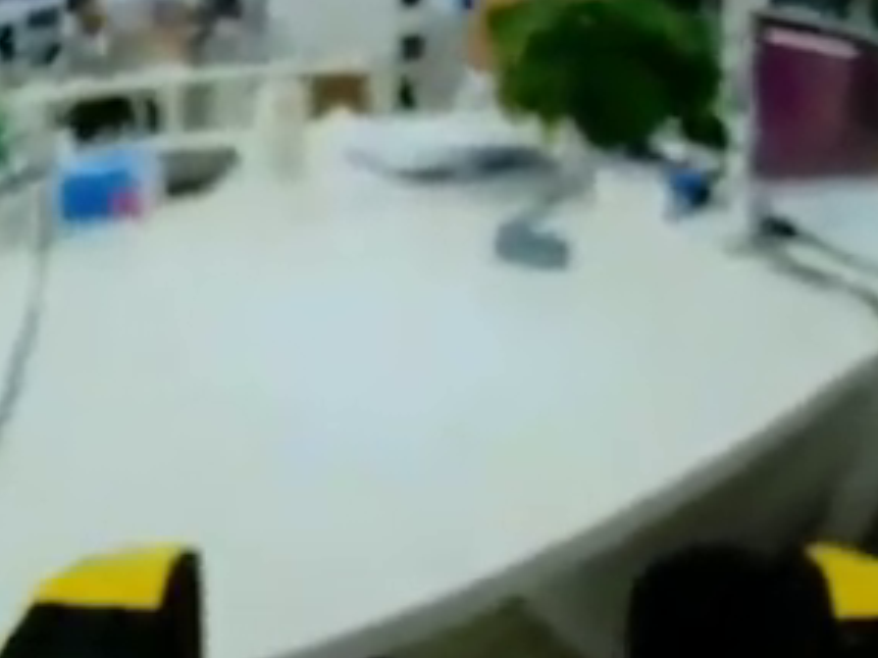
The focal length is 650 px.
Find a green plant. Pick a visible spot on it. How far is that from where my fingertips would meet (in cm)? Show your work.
Where the fingertips would meet: at (505, 512), depth ~ 12.4 cm
Green plant: at (616, 65), depth ~ 74.5 cm
Forward = object depth - fingertip depth = 74.5 - 12.4 = 62.1 cm
Right of the fingertips ~ 11.9 cm
Down from the fingertips ~ -28.0 cm
Total distance = sqrt(forward**2 + right**2 + down**2) = sqrt(62.1**2 + 11.9**2 + (-28.0)**2) = 69.2 cm
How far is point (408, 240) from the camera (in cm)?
63.2
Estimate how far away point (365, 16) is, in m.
5.076
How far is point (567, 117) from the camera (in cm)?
78.6
